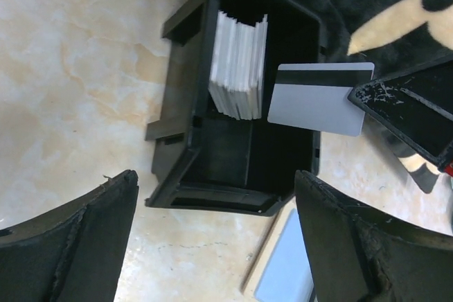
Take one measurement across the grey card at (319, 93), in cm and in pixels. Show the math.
True span ~ 5.0 cm
Opposite edges: (314, 130), (325, 63)
Span in the image = sqrt((325 - 314)**2 + (130 - 63)**2) = 68 px
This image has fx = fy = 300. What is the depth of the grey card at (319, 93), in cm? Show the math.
Depth = focal length * true span / span in the image = 300 * 5.0 / 68 = 22.1 cm
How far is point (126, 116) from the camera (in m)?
0.237
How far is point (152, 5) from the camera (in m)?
0.256
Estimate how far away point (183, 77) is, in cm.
21.9
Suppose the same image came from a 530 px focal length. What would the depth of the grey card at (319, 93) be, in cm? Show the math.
Depth = focal length * true span / span in the image = 530 * 5.0 / 68 = 39.0 cm
